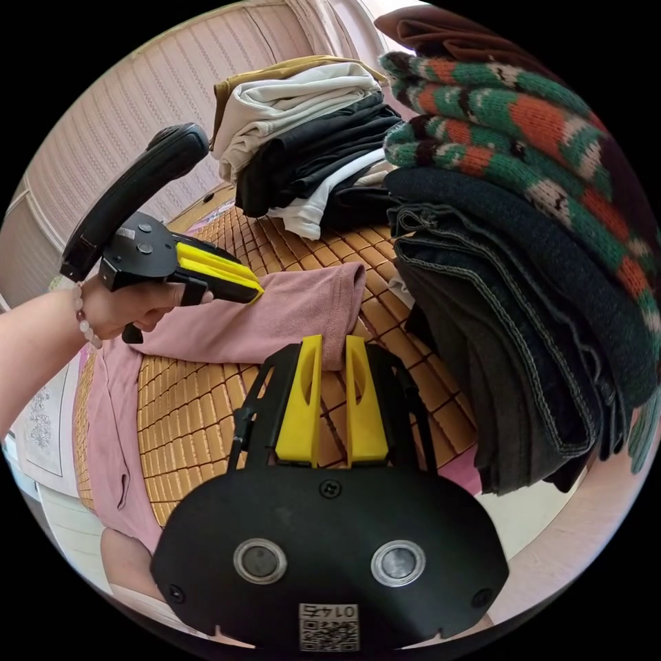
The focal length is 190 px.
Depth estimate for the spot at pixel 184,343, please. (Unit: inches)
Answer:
9.3
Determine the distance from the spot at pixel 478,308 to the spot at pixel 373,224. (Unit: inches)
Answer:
9.7
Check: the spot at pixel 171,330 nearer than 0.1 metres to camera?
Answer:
No.
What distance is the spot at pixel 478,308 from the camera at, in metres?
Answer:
0.086
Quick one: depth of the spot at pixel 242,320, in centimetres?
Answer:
21.5
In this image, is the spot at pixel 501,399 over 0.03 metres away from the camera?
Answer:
Yes.
